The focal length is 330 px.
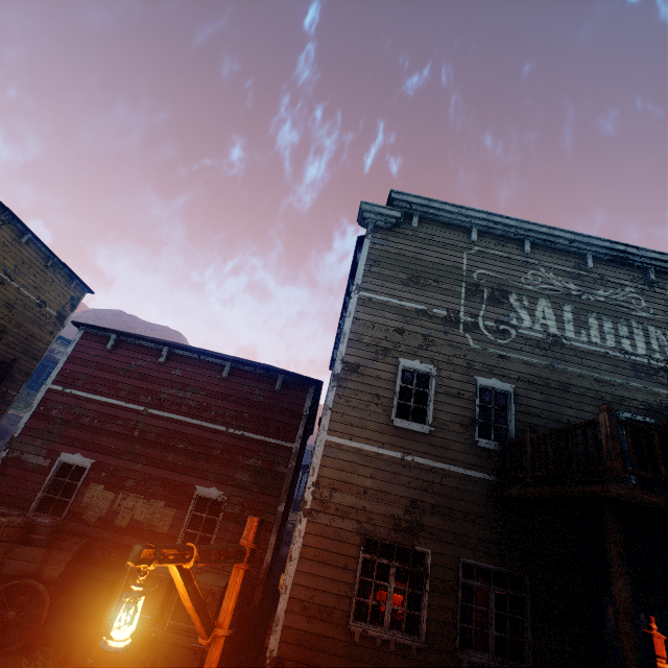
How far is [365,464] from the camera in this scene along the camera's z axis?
24.2ft

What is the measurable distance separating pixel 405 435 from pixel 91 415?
924 cm

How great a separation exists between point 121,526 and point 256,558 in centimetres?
370

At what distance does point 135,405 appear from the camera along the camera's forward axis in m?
10.3

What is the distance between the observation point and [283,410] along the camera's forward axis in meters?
10.6

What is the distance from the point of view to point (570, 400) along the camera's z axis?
8484 mm

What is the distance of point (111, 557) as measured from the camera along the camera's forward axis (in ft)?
28.2

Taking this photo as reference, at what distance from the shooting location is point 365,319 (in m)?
8.95

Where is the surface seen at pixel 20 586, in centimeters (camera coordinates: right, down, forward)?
(-614, 493, 654)

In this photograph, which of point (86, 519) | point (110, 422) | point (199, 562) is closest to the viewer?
point (199, 562)

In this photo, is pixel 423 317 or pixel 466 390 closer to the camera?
pixel 466 390

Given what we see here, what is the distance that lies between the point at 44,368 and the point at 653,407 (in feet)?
179

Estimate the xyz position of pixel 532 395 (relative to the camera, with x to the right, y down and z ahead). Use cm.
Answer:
(503, 154, 845)

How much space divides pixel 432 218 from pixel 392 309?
3754 mm

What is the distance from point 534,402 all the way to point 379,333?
4230mm

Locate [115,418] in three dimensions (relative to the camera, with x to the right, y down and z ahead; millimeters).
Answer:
(-6598, 2535, 10078)

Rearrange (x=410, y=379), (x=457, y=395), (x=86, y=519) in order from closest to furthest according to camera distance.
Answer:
(x=457, y=395), (x=86, y=519), (x=410, y=379)

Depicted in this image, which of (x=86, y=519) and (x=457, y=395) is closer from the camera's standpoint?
(x=457, y=395)

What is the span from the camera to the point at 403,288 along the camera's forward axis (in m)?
9.52

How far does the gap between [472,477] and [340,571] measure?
134 inches

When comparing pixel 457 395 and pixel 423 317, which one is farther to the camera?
pixel 423 317

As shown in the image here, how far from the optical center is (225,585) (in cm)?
714

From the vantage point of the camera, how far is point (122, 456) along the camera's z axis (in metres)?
9.63
